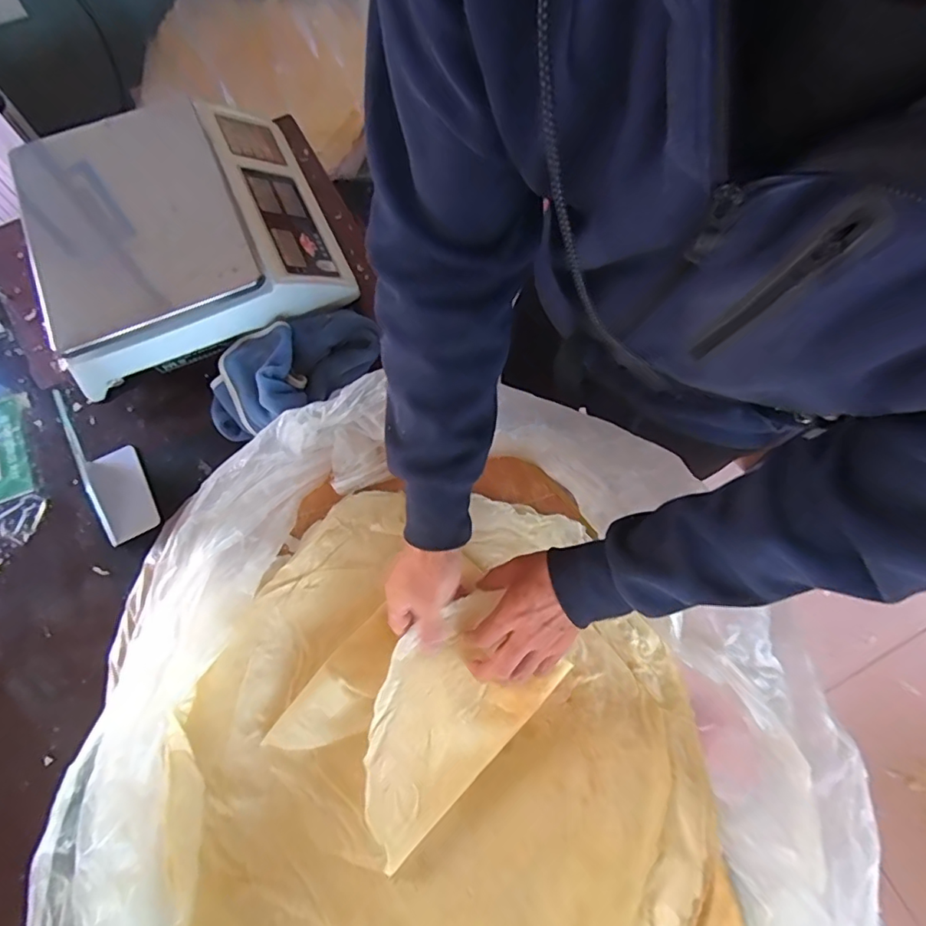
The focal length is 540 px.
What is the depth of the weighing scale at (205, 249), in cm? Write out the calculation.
Endpoints: (36, 290), (308, 182)
Real size ≈ 35.3 cm
Apparent size = √((308 − 36)² + (290 − 182)²) = 293 px
Distance from the camera = focal length × real size / apparent size = 540 × 35.3 / 293 = 65.1 cm
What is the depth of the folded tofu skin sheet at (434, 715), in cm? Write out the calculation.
Endpoints: (571, 663), (384, 874)
Real size ≈ 27.2 cm
Apparent size = √((571 − 384)² + (874 − 663)²) = 282 px
Distance from the camera = focal length × real size / apparent size = 540 × 27.2 / 282 = 52.1 cm
